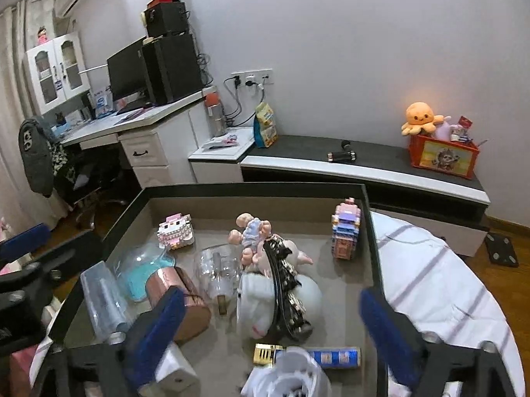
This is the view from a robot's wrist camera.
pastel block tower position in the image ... (346, 231)
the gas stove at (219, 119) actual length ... Not visible
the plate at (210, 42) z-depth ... Plate not found
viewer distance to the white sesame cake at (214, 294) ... Not in view
